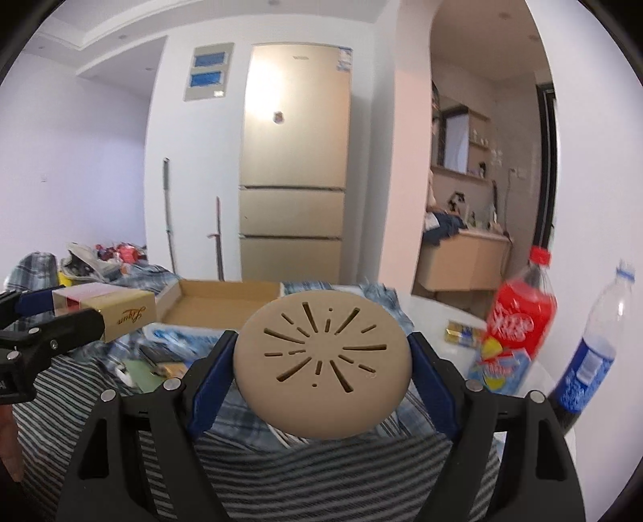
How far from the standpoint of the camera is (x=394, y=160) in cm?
122.4

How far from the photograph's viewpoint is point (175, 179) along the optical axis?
1.528 m

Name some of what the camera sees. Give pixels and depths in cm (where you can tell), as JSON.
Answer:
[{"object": "red soda bottle", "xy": [523, 313], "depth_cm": 21.6}, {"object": "water bottle", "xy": [595, 353]}, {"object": "tan perforated disc", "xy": [324, 361], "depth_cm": 9.1}, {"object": "beige refrigerator", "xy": [293, 169], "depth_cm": 112.8}]

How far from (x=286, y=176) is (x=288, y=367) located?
1.165 m

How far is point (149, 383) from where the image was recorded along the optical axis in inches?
8.54

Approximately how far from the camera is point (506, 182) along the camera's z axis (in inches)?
61.58

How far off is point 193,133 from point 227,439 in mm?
1889

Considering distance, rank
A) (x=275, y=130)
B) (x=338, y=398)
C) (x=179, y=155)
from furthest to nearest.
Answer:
1. (x=179, y=155)
2. (x=275, y=130)
3. (x=338, y=398)

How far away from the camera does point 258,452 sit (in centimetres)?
17.7

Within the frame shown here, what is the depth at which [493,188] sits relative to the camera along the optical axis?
1730 millimetres

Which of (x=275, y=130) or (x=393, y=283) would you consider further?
(x=393, y=283)

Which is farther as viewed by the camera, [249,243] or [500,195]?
[500,195]

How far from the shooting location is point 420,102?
110.8cm

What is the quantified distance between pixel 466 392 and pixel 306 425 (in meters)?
0.055

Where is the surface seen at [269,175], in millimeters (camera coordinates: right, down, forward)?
(-248, -453, 1127)

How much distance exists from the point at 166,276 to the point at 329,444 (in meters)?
0.574

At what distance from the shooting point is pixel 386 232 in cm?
135.8

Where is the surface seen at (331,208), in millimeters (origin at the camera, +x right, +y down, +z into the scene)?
(55, -298, 1209)
